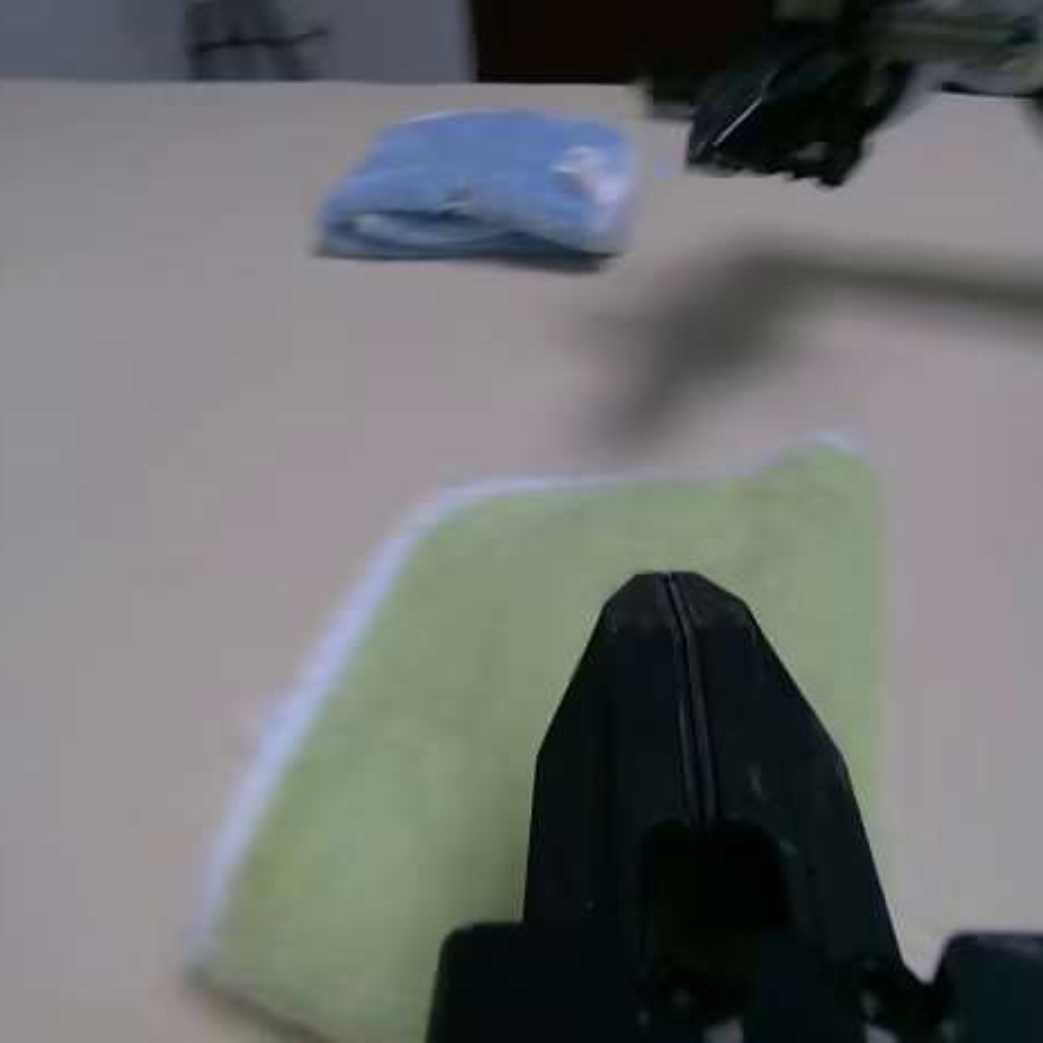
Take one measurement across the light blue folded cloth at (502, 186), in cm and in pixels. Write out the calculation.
Physical size ~ 12.5 cm
Edges: (341, 182), (633, 191)
Size in pixels = sqrt((633 - 341)**2 + (191 - 182)**2) = 292 px
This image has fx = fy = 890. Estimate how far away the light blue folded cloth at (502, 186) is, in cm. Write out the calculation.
Distance = focal length * physical size / size in pixels = 890 * 12.5 / 292 = 38.1 cm
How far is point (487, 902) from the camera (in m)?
0.176
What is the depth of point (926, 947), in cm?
17.5
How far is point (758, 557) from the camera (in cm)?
24.7
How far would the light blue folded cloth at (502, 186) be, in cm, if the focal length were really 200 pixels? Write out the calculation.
Distance = focal length * physical size / size in pixels = 200 * 12.5 / 292 = 8.6 cm
